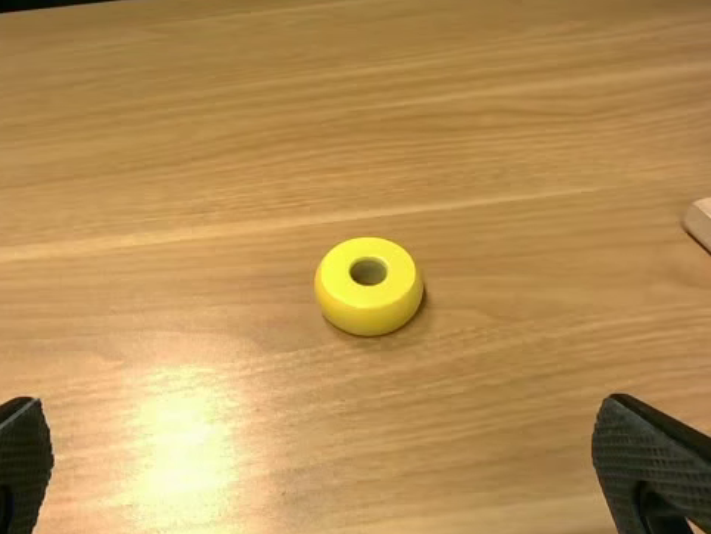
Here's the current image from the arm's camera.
Order the surface at x=323, y=47 and the surface at x=269, y=453 by distance to the camera: which is closest?
surface at x=269, y=453
What's the camera depth reading for the surface at x=162, y=441? Report lengths in inches. Number only.
8.9
What depth would a depth sensor at the camera report for the surface at x=36, y=455? Report lengths in inches. Number only.
3.0
the depth at the surface at x=120, y=28? Report lengths in inches. Number only.
19.3
distance camera the surface at x=151, y=372
Report lengths in inches. Number only.
9.7
What's the range from the camera to the surface at x=286, y=227? Report lengths in inches. Number only.
12.1
